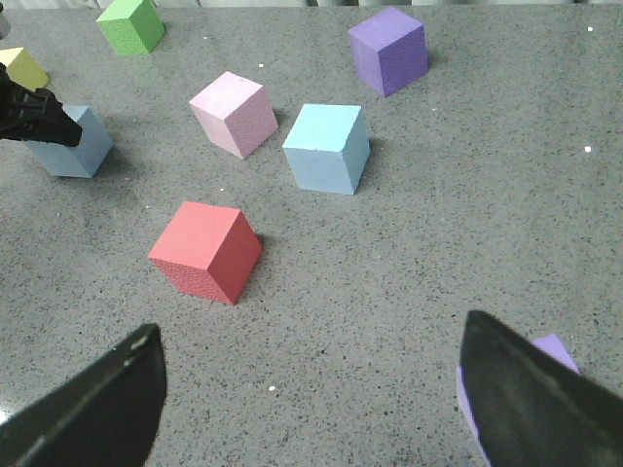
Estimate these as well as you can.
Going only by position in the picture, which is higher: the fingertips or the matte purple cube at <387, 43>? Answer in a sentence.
In the picture, the matte purple cube at <387, 43> appears higher than the fingertips.
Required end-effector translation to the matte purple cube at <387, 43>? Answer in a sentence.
Along the gripper's own axes, the matte purple cube at <387, 43> is offset from the fingertips by 76 millimeters to the right, 70 millimeters up and 436 millimeters forward.
